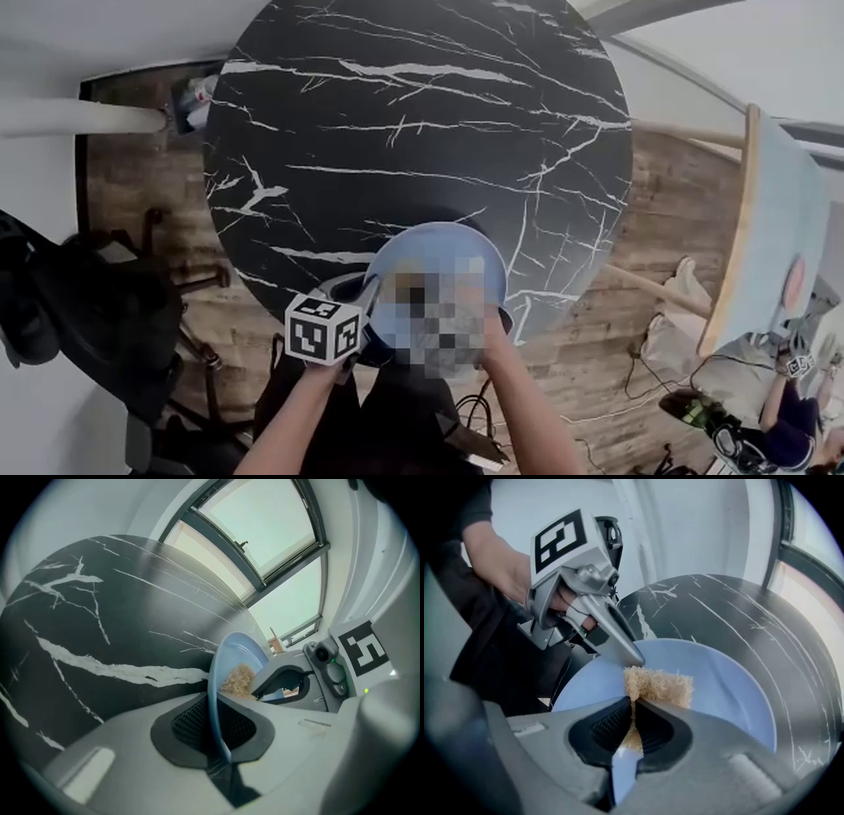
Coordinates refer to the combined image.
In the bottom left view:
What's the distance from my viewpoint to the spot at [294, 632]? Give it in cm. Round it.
184 centimetres
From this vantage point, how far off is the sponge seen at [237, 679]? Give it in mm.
123 millimetres
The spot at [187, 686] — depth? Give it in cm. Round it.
10 centimetres
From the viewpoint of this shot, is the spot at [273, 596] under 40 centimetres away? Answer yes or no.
no
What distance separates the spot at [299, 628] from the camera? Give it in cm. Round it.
175 centimetres
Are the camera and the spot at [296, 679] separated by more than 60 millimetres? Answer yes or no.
yes
